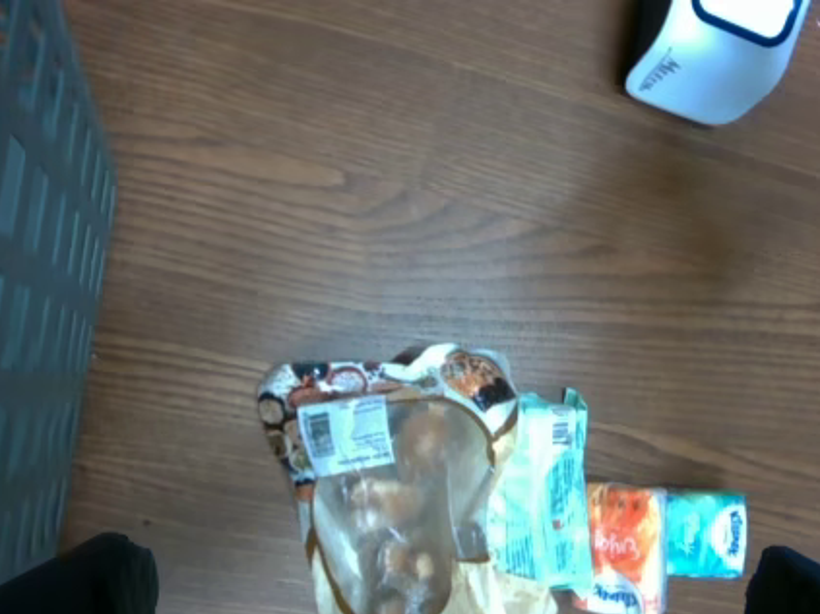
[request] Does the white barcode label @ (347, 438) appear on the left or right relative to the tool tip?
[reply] Left
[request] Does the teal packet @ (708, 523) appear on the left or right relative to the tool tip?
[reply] Right
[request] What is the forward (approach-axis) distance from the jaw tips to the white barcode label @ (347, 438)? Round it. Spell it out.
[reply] Twenty-one centimetres
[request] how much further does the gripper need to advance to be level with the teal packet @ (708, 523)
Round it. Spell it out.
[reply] Twenty-four centimetres
